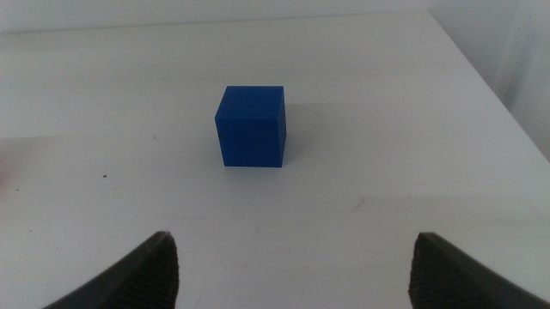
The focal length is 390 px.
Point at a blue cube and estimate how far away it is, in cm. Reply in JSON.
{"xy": [251, 121], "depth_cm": 30.6}
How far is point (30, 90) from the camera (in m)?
0.476
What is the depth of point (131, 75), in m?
0.490
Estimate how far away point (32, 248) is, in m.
0.281
